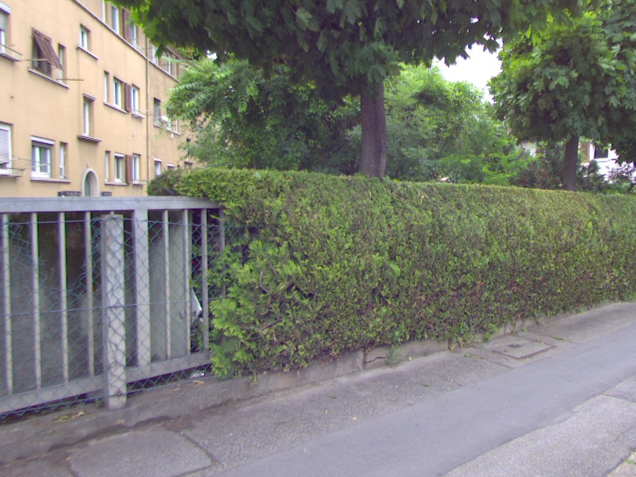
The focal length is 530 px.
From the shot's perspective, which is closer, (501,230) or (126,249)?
(126,249)

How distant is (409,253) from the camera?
15.1 ft

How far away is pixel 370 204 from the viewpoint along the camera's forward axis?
4.34 m

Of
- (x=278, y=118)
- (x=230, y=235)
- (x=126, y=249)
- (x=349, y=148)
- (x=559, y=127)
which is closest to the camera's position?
(x=126, y=249)

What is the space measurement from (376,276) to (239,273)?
1.24 meters

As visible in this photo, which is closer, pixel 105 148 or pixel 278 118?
pixel 278 118

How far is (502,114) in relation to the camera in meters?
8.28

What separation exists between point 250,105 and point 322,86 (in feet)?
27.7

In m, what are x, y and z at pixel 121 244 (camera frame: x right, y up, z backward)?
(-1.23, -0.04, -3.41)

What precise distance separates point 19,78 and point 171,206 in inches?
538

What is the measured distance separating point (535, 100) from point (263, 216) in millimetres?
5264

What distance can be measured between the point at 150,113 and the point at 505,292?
78.1 ft

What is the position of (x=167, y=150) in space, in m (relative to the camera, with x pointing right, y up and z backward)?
(-8.02, 4.56, -28.69)

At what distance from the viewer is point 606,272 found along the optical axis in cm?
742

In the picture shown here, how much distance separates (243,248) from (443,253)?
1975mm

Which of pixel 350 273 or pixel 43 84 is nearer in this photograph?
pixel 350 273

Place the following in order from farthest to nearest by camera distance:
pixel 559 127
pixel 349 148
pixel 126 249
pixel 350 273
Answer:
pixel 349 148
pixel 559 127
pixel 350 273
pixel 126 249

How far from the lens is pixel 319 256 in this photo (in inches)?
156

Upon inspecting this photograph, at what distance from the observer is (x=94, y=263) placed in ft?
10.9

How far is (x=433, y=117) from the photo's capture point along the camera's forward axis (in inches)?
462

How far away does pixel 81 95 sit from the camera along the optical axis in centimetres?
1826

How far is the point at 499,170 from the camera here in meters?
14.0

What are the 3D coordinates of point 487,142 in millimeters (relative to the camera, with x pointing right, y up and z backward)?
(4337, 2348, -13394)
